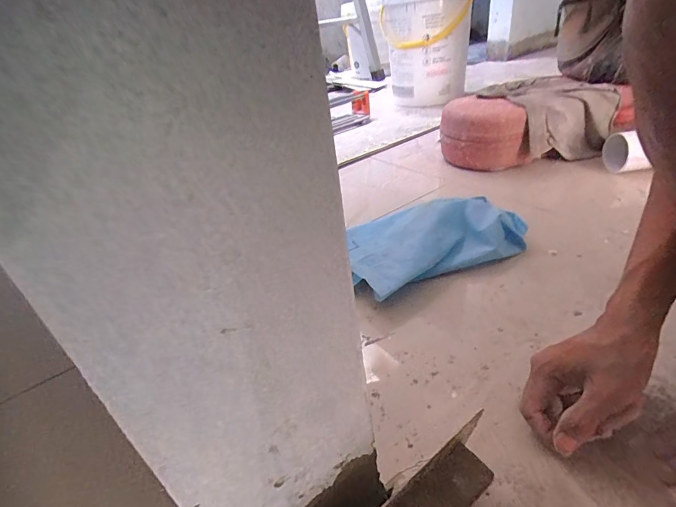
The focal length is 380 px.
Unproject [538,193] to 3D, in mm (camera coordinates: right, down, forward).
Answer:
(403, -121, 761)

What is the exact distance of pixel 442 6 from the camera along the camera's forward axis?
1.16 m

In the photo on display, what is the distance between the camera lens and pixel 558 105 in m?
0.79

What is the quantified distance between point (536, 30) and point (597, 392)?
2.15 m

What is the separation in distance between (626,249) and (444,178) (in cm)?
37.6

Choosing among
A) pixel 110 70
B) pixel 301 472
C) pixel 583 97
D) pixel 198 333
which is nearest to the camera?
pixel 110 70

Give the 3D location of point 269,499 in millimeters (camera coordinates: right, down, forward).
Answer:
(-40, 143, 220)

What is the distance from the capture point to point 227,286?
15.0 cm

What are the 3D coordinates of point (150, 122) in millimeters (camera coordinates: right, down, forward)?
(-56, -39, 113)

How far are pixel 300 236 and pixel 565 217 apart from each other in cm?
65.8

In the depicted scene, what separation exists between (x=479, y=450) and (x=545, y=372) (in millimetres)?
92

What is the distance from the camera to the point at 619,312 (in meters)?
0.33

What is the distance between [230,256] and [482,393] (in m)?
0.34

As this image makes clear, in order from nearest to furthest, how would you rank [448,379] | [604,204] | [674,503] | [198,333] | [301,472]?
1. [198,333]
2. [301,472]
3. [674,503]
4. [448,379]
5. [604,204]

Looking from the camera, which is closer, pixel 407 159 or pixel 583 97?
pixel 583 97

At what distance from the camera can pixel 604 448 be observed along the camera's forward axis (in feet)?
1.07

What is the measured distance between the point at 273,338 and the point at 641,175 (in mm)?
818

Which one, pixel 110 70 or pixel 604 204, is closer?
pixel 110 70

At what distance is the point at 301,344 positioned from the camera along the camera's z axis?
0.618 ft

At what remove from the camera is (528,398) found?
34.1 cm

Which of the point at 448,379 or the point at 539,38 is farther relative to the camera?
the point at 539,38

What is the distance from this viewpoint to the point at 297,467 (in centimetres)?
22.5

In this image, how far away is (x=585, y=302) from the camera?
47.6cm
